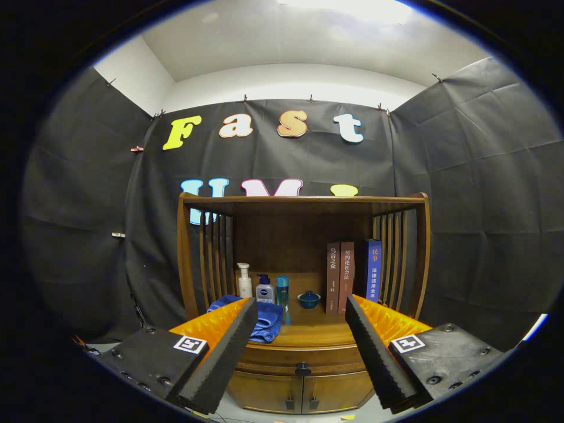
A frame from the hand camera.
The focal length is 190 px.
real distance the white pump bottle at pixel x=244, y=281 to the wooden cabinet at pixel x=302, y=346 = 30.6 cm
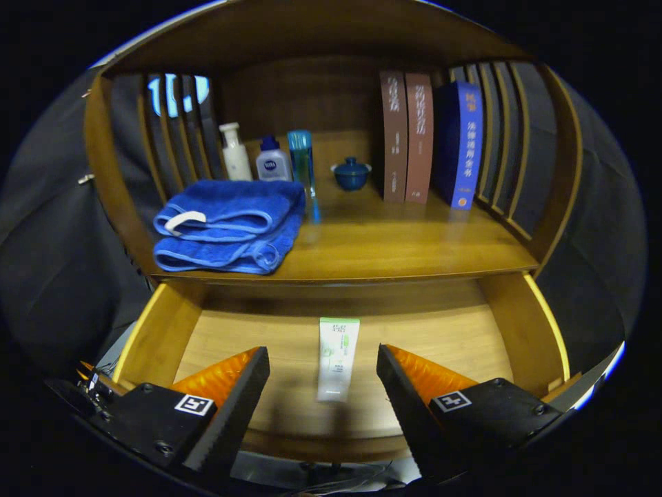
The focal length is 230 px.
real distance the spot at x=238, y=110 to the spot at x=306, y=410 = 63.7 cm
